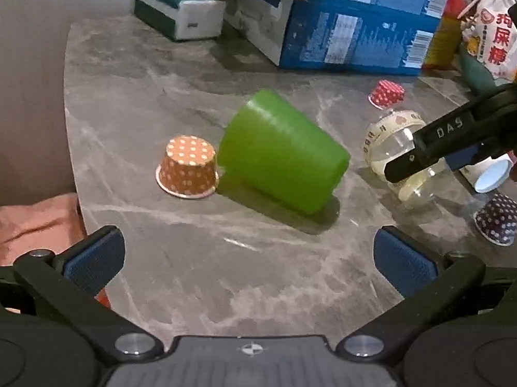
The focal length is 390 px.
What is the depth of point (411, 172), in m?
0.265
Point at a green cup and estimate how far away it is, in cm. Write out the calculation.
Pixel: (273, 148)
Endpoints: (231, 120), (332, 190)
Size in pixels = √((332 - 231)² + (190 - 120)²) = 123 px
True size ≈ 8.5 cm
Depth = focal length · true size / size in pixels = 390 · 8.5 / 123 = 27.0 cm
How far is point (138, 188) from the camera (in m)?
0.275
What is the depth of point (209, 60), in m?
0.503
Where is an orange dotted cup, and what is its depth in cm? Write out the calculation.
Pixel: (186, 172)
Endpoints: (186, 135), (186, 198)
Size in pixels = 198 - 135 = 63 px
True size ≈ 4.7 cm
Depth = focal length · true size / size in pixels = 390 · 4.7 / 63 = 29.1 cm
